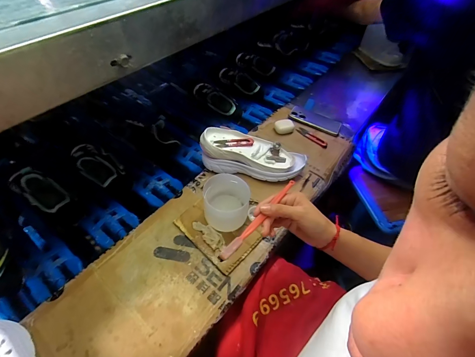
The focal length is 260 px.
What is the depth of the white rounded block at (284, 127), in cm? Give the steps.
Opposite edges: (273, 126), (294, 126)
Physical size ≈ 6.3 cm
Size in the image = 294 − 273 = 21 px
Depth = focal length × physical size ÷ size in the image = 260 × 6.3 ÷ 21 = 78.0 cm
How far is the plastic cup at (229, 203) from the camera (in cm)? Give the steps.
Opposite edges: (226, 173), (226, 232)
Physical size ≈ 12.3 cm
Size in the image = 232 − 173 = 59 px
Depth = focal length × physical size ÷ size in the image = 260 × 12.3 ÷ 59 = 54.2 cm
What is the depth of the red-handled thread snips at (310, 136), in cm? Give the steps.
Opposite edges: (297, 128), (327, 146)
Physical size ≈ 10.4 cm
Size in the image = √((327 − 297)² + (146 − 128)²) = 35 px
Depth = focal length × physical size ÷ size in the image = 260 × 10.4 ÷ 35 = 77.3 cm
